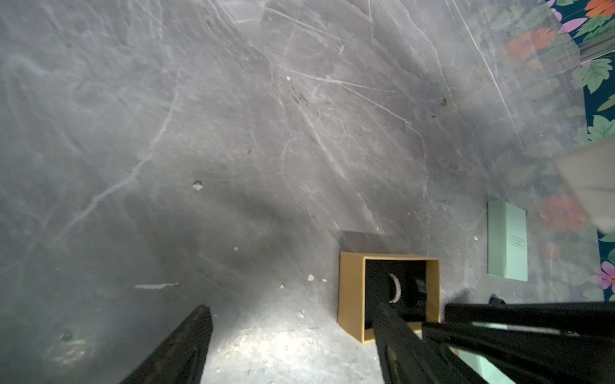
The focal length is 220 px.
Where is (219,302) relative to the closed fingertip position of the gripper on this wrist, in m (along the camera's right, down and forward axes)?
(-0.043, 0.006, 0.024)

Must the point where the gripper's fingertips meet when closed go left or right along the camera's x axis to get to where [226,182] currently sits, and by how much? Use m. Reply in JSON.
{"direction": "left", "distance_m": 0.042}

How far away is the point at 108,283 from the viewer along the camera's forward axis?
10.0 cm

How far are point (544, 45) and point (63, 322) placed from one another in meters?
0.705

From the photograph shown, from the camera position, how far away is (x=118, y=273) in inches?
4.01

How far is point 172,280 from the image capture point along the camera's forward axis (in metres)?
0.111

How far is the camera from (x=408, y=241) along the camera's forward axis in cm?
18.8

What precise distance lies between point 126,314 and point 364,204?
157mm

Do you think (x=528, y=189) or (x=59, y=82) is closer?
(x=59, y=82)

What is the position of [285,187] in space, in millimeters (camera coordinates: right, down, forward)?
(-8, -3, 144)

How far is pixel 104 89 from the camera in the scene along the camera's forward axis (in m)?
0.107

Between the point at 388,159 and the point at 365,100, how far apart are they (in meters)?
0.050

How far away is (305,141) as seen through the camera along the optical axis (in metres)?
0.154

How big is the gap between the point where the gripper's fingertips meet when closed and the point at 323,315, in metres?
0.061

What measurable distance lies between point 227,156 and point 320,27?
125mm

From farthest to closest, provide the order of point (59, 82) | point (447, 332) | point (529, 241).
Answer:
point (529, 241), point (447, 332), point (59, 82)

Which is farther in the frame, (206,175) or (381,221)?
(381,221)

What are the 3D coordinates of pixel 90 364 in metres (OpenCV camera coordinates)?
(-0.091, 0.071, 0.095)

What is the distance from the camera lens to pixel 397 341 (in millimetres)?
84

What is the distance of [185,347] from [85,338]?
63 millimetres

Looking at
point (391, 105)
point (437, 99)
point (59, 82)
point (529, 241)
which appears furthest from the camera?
point (529, 241)

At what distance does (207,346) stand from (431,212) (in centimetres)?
20.7

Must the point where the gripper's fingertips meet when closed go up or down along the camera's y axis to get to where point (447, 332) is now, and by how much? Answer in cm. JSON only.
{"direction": "down", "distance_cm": 3.1}

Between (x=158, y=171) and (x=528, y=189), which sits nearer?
(x=158, y=171)

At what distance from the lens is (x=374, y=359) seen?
0.161 m

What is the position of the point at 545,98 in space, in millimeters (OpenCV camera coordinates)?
(429, -153, 374)

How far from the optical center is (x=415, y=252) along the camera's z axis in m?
0.191
